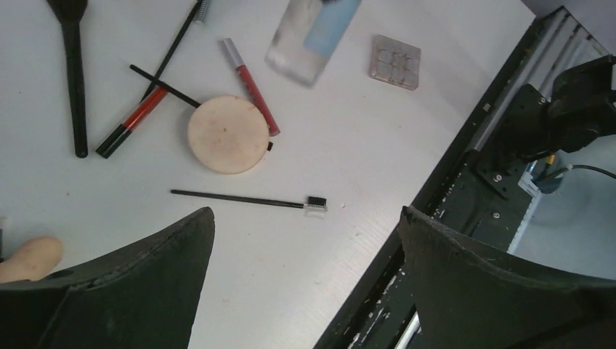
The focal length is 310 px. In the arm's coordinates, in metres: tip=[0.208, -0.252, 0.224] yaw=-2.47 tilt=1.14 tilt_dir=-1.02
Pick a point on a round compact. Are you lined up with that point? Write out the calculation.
Round compact: pixel (227, 125)
Going straight down, the gripper lands at: (258, 236)
Gap right in the picture ≈ -0.041 m
Gap up in the picture ≈ 0.118 m
Picture right, in the arm's axes = (cos(yaw), sin(yaw)) = (cos(-2.47), sin(-2.47)) = (-0.783, -0.622)
Picture up, in the arm's axes = (-sin(yaw), cos(yaw)) = (0.622, -0.783)
Move = gap right · picture right + gap up · picture up = -0.041 · (-0.783, -0.622) + 0.118 · (0.622, -0.783) = (0.105, -0.067) m
Target = tip + move = (0.208, -0.252) + (0.105, -0.067) = (0.313, -0.319) m
Length of the move = √(0.105² + (-0.067)²) = 0.125 m
Lined up (within 0.02 m)? 0.125 ≥ 0.02, so no
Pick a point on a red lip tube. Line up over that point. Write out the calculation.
Red lip tube: pixel (232, 52)
Going straight down, the gripper lands at: (258, 236)
Gap right in the picture ≈ -0.042 m
Gap up in the picture ≈ 0.217 m
Picture right, in the arm's axes = (cos(yaw), sin(yaw)) = (cos(-2.47), sin(-2.47)) = (-0.783, -0.622)
Picture up, in the arm's axes = (-sin(yaw), cos(yaw)) = (0.622, -0.783)
Move = gap right · picture right + gap up · picture up = -0.042 · (-0.783, -0.622) + 0.217 · (0.622, -0.783) = (0.168, -0.144) m
Target = tip + move = (0.208, -0.252) + (0.168, -0.144) = (0.376, -0.396) m
Length of the move = √(0.168² + (-0.144)²) = 0.221 m
Already lined up (within 0.02 m)? 0.221 ≥ 0.02, so no
